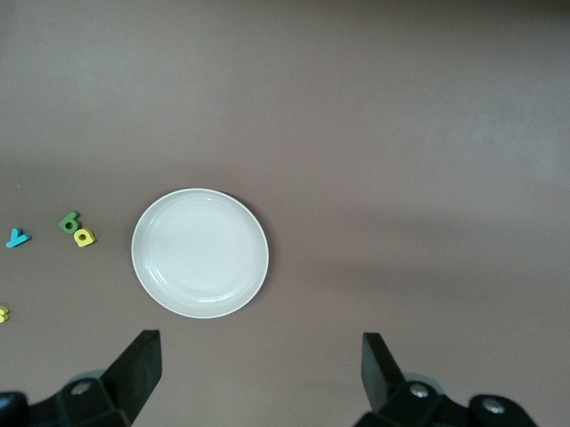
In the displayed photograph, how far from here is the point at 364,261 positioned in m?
0.526

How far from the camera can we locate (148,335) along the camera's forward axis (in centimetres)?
14.0

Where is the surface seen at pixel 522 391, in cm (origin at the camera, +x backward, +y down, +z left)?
(-57.0, 29.6, -39.2)

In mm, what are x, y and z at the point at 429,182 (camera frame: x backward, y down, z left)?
(-501, -47, -208)

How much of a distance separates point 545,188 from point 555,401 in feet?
1.198

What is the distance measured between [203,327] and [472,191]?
1.516 feet

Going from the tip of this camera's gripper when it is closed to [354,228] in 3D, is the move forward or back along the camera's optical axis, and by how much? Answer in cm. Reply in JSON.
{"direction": "forward", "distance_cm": 35.1}

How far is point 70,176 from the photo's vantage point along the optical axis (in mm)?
500

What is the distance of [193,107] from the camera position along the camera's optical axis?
0.479 meters

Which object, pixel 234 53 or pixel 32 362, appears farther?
pixel 32 362

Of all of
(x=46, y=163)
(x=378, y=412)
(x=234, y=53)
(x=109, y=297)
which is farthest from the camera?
(x=109, y=297)

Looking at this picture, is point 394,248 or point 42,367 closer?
point 394,248

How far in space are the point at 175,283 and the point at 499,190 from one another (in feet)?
1.651

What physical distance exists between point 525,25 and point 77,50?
1.983 feet

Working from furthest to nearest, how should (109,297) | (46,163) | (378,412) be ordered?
(109,297)
(46,163)
(378,412)

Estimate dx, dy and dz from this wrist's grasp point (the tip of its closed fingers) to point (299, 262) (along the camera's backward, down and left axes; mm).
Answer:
(-363, 13, -30)

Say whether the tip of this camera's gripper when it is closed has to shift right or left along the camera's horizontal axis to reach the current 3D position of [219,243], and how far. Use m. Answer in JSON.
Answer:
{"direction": "left", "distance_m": 0.090}

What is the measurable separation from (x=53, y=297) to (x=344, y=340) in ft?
1.532

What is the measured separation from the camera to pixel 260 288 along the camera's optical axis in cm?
53.5

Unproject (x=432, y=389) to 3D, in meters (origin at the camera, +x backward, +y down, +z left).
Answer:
(-0.105, 0.054, -0.045)

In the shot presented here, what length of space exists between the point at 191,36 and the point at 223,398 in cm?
56.2

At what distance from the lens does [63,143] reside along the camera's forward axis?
1.607ft

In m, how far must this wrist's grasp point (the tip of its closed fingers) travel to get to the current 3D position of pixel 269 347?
0.423

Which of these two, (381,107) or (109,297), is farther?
(109,297)

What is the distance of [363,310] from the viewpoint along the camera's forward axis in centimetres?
54.2

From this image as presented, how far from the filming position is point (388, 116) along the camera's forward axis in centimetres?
48.2

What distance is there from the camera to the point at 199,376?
56.9 cm
